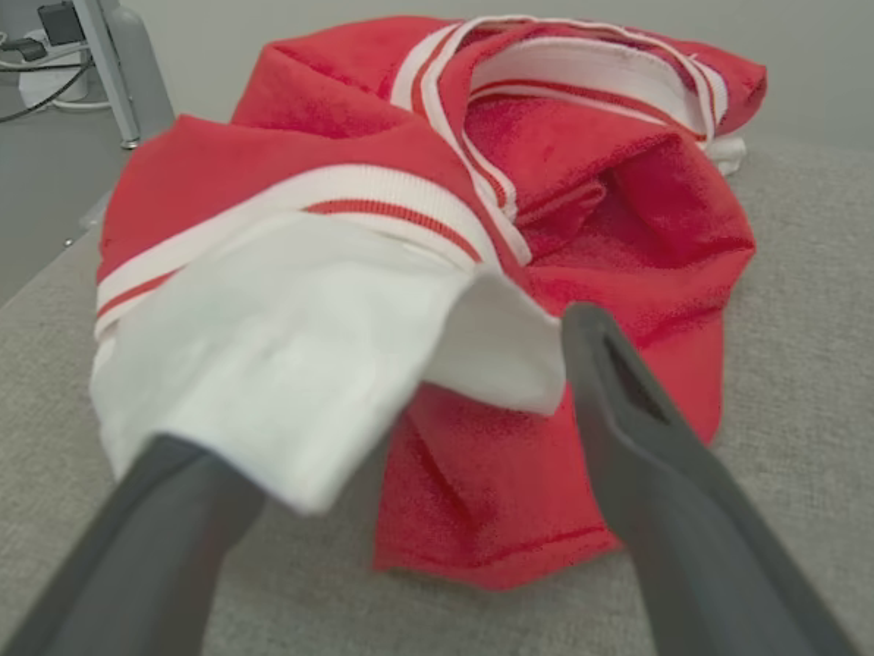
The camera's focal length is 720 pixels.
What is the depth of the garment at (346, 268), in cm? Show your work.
Physical span ≈ 16.8 cm
Edge pixels: (104, 224), (721, 338)
Span in pixels = √((721 − 104)² + (338 − 224)²) = 627 px
Depth = focal length × physical span / span in pixels = 720 × 16.8 / 627 = 19.3 cm
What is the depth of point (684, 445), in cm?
7.9
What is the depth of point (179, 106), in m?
0.783
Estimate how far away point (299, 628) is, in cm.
15.3
